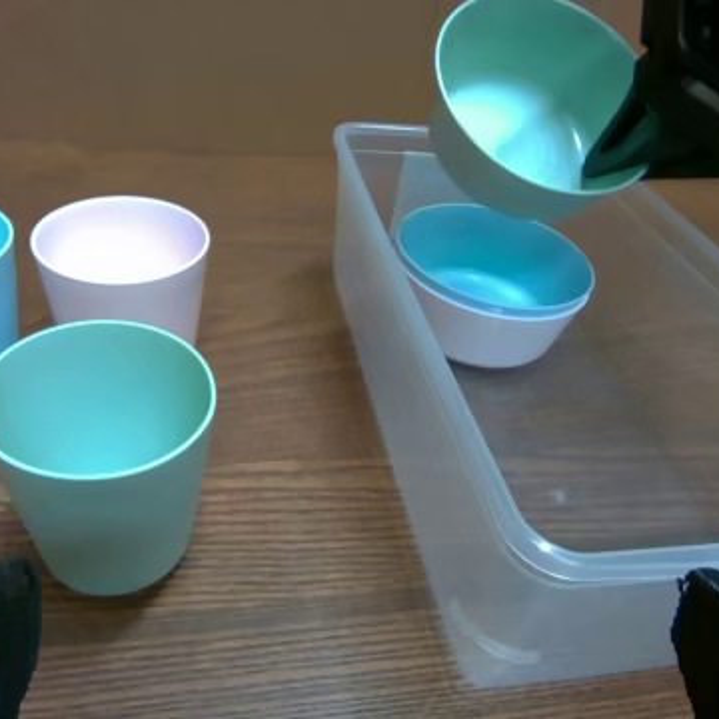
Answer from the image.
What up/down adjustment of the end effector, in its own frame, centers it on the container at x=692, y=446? 4.9 inches down.
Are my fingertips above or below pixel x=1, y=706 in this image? Above.
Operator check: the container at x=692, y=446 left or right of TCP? Right.
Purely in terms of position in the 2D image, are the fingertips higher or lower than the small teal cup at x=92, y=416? Lower.
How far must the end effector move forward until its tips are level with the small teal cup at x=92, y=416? 6.1 inches.
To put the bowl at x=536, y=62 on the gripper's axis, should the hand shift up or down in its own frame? Up.
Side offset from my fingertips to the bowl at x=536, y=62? 3.7 inches right.
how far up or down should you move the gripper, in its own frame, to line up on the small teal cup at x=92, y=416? 2.5 inches down.
